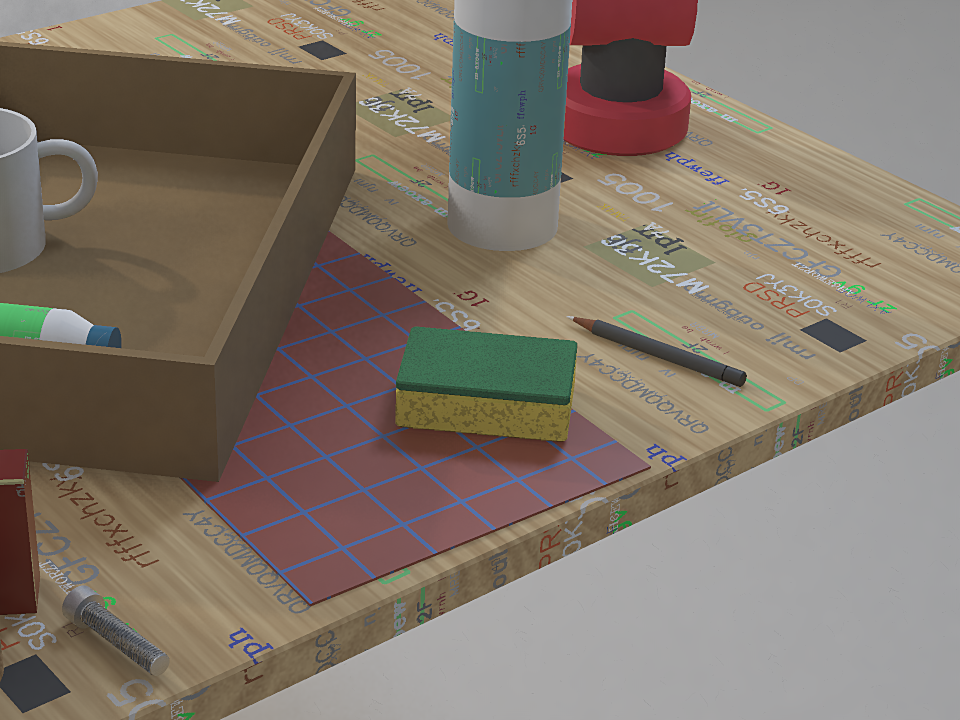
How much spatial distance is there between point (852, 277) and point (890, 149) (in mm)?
2147

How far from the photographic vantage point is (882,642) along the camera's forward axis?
2242 mm

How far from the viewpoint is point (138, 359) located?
1.045 metres

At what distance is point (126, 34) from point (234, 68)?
27.7cm

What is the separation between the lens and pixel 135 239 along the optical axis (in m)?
1.309

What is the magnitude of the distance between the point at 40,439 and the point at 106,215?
0.963 ft

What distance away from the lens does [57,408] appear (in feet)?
3.504

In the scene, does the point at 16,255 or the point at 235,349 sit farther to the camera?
the point at 16,255

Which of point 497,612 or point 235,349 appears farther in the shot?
point 497,612

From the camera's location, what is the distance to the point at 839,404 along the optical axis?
1.190 meters

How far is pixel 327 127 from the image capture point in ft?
4.266

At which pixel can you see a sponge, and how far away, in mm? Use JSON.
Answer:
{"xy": [486, 384], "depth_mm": 1116}

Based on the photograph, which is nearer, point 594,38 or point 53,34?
point 594,38

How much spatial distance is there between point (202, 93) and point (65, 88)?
3.96 inches

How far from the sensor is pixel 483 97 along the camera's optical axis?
4.170 feet

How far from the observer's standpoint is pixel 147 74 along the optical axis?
139.4 centimetres

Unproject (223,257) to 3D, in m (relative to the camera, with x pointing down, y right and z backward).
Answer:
(-0.067, -0.168, -1.292)

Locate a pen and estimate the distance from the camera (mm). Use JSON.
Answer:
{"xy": [663, 351], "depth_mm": 1205}

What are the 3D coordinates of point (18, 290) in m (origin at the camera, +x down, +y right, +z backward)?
(-0.044, -0.292, -1.245)
